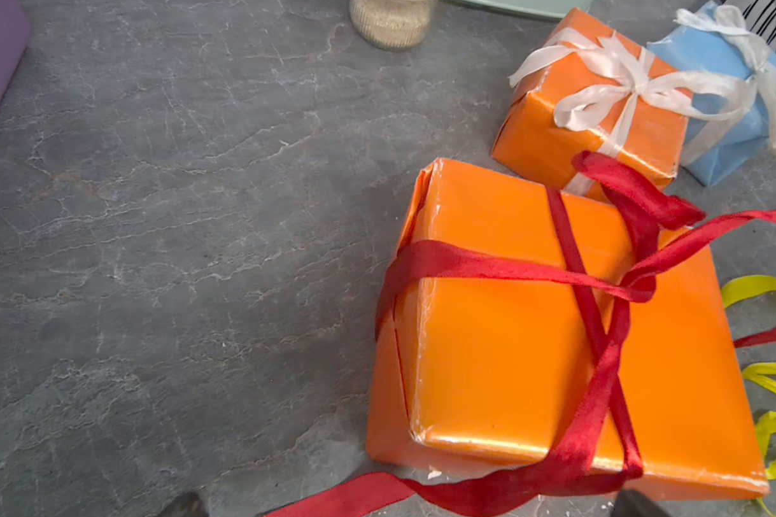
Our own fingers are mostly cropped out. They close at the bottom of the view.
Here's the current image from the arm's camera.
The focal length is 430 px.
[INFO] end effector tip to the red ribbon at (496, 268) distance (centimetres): 12.4
